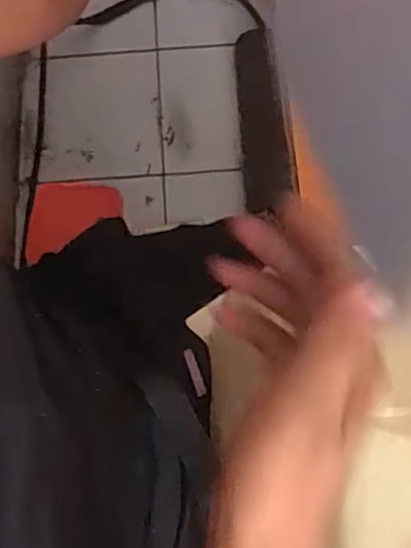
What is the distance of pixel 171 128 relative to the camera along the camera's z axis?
1.359 meters

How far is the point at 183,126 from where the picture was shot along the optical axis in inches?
53.59

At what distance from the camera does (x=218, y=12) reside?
144.1cm

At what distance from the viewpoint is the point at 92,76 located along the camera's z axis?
1.399m

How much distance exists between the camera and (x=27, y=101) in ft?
4.445

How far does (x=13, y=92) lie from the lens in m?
1.336

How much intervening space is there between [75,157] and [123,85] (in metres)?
0.200

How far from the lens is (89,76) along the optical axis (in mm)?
1398

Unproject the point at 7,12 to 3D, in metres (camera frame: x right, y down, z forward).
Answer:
(-0.121, -0.160, 0.384)

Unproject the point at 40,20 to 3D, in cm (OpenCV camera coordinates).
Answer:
(-10.6, -16.3, 40.2)

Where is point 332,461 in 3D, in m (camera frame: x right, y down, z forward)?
(0.048, 0.071, 0.253)

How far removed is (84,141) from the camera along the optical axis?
1351 millimetres

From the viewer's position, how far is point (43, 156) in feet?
4.339
